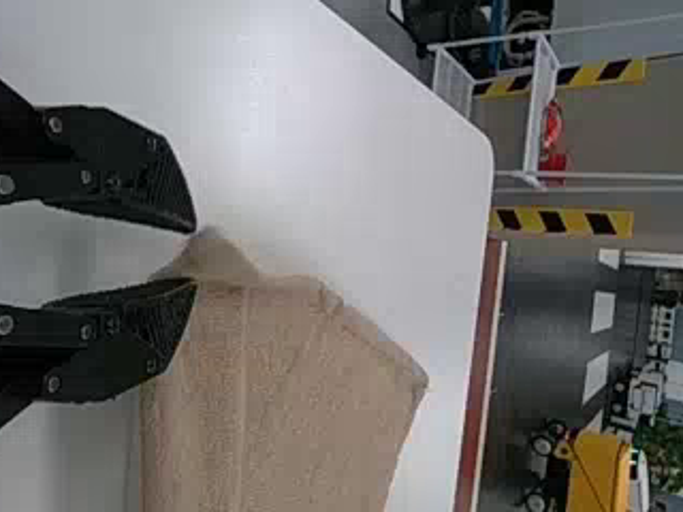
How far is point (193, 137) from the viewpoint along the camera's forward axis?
23.7cm

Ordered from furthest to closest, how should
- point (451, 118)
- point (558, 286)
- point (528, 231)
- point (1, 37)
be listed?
point (558, 286) > point (528, 231) > point (451, 118) > point (1, 37)

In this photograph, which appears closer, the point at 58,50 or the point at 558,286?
the point at 58,50

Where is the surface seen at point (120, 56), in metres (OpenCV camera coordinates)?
(-0.099, -0.089, 0.207)

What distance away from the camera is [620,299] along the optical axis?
780.9 cm

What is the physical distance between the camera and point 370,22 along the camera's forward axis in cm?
166.9

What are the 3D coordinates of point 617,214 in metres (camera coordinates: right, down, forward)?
(1.098, -0.166, 1.797)

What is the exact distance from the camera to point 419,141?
408mm

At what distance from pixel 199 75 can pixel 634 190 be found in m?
1.846

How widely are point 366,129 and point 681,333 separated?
14648 millimetres

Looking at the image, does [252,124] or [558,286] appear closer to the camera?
[252,124]

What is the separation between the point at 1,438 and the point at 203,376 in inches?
3.52

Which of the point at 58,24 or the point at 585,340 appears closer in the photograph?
the point at 58,24

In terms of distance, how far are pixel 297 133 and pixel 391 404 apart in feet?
0.791

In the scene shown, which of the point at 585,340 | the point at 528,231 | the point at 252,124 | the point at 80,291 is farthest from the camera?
the point at 585,340

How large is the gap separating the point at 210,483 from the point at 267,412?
0.165 feet

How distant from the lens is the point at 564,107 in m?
1.957

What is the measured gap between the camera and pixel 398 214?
0.391 metres

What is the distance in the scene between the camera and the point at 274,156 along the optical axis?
280mm

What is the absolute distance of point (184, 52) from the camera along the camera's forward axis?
230 mm

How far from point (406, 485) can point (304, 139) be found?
1.118 ft

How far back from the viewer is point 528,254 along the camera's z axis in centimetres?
357.5

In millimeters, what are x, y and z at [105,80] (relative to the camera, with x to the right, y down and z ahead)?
(-103, -77, 203)
